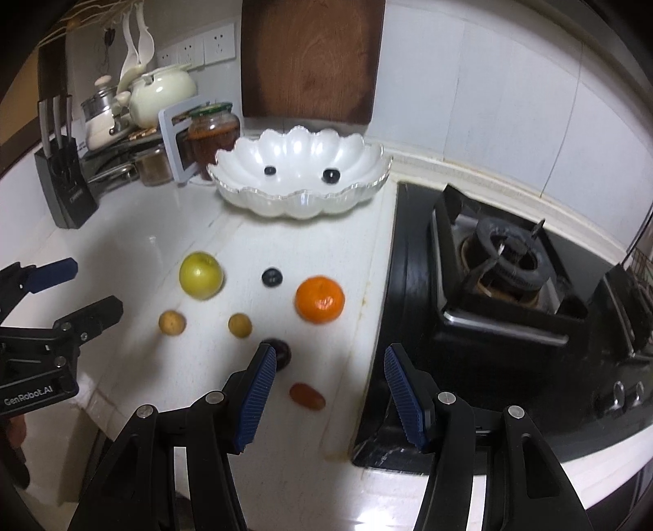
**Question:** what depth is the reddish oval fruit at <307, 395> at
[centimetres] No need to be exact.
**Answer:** 18

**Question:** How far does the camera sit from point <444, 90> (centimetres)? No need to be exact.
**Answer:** 32

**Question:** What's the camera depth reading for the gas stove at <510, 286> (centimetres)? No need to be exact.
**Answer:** 23

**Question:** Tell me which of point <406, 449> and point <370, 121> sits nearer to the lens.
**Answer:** point <406, 449>

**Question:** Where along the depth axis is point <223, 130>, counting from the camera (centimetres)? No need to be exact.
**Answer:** 35

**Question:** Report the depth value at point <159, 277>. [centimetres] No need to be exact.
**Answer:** 26

